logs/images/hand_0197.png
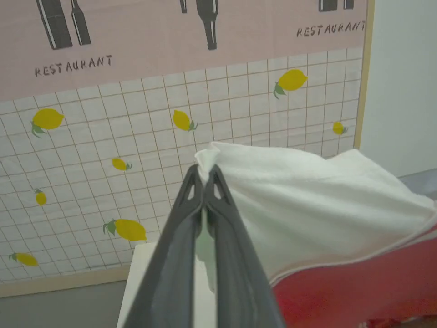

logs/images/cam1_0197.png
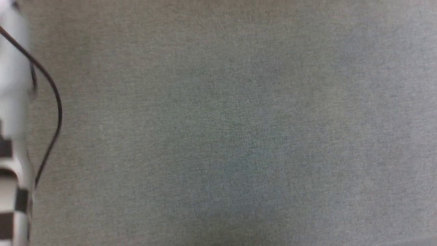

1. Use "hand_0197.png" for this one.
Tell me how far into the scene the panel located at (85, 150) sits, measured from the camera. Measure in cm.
Approx. 52.6 cm.
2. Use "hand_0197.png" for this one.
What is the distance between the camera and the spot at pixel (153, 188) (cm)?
Approx. 60.4 cm.
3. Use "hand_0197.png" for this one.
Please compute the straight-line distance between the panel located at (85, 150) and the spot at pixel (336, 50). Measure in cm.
Approx. 66.6 cm.
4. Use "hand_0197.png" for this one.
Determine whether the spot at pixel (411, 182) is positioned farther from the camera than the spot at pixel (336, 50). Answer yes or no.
Yes.
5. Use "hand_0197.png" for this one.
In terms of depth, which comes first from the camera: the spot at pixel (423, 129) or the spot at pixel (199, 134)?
The spot at pixel (199, 134).
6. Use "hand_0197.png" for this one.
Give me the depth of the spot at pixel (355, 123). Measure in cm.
Approx. 64.0 cm.
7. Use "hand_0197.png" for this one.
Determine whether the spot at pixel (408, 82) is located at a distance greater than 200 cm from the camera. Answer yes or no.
No.
